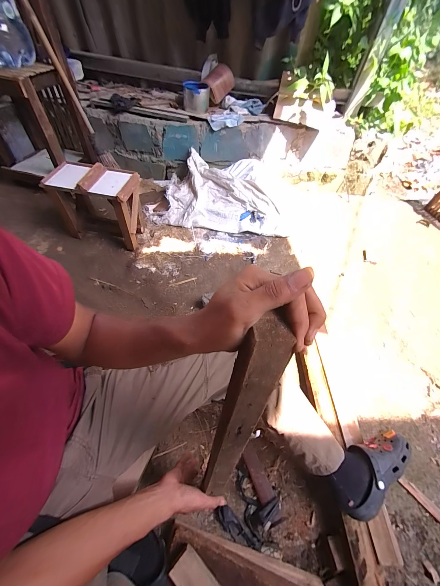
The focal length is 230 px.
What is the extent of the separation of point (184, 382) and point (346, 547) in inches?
24.15

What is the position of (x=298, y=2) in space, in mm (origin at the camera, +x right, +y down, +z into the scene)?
(357, -1317, 1064)

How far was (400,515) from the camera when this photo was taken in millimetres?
678

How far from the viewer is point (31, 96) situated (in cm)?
108.0

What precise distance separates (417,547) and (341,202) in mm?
1643

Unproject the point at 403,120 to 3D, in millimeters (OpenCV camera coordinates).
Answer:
(1124, -1054, 1436)

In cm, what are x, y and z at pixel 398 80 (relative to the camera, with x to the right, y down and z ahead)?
(93.8, -111.9, 123.6)

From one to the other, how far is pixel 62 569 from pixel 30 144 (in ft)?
6.445

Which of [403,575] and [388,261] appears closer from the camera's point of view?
[403,575]

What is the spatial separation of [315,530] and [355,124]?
6.298ft

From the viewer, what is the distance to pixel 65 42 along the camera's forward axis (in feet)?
5.236

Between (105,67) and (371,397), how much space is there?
232.8 cm

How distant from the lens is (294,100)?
4.314 ft

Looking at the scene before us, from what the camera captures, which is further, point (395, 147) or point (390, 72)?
point (395, 147)

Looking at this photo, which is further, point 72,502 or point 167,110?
point 167,110

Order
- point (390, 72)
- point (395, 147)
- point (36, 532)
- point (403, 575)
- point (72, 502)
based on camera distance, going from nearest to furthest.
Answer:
point (36, 532) < point (72, 502) < point (403, 575) < point (390, 72) < point (395, 147)

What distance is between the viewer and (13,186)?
141.0cm

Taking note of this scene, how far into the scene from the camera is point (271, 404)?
22.45 inches

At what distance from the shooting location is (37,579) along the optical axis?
0.922 ft

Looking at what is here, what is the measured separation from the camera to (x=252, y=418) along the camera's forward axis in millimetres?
264

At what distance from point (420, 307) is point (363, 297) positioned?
0.269 metres

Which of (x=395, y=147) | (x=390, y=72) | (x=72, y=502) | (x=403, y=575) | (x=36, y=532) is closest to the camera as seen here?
(x=36, y=532)

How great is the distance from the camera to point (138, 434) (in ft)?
1.458
